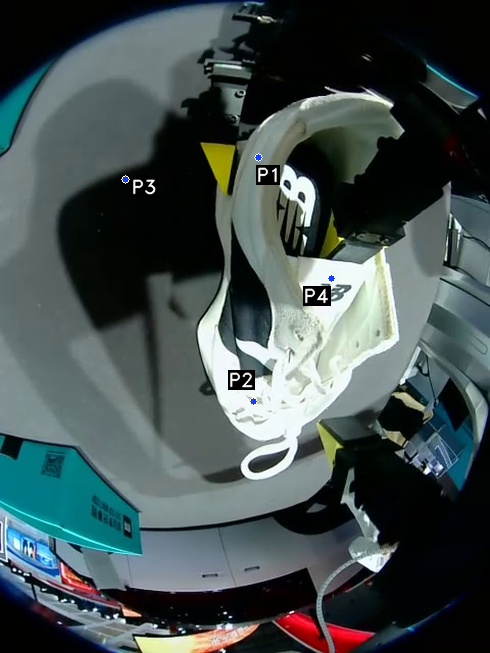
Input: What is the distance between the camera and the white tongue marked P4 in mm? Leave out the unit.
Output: 90
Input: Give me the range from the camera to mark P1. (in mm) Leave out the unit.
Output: 73
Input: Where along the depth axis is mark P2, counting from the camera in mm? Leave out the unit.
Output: 165
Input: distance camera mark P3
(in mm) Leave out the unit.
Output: 113
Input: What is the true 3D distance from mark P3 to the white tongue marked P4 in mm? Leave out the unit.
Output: 159
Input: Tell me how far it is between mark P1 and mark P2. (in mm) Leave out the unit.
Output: 161
